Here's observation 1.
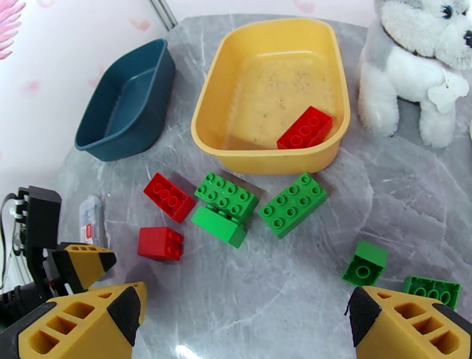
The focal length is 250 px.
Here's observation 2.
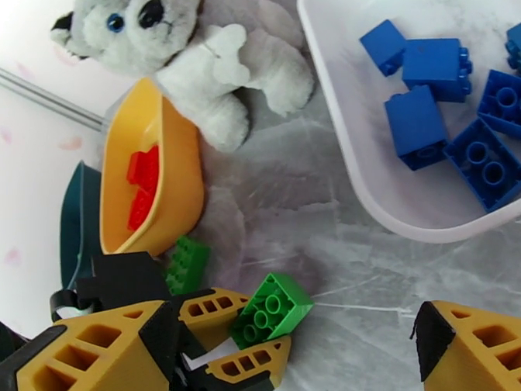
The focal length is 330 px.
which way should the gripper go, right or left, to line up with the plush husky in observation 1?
Right

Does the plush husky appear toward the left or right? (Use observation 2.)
Left

